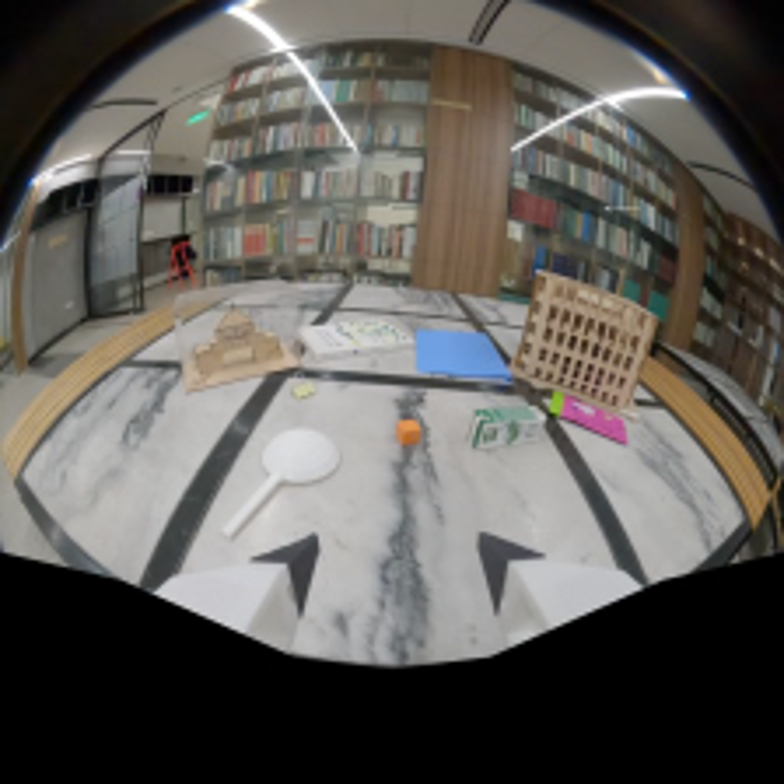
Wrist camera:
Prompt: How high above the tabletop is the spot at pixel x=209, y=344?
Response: about 7.6 cm

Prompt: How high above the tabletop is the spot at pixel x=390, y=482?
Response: about 0.0 cm

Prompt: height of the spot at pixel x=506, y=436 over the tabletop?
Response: about 2.2 cm

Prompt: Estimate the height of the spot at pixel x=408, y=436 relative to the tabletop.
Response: about 1.5 cm

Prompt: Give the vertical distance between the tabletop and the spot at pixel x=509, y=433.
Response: about 2.8 cm

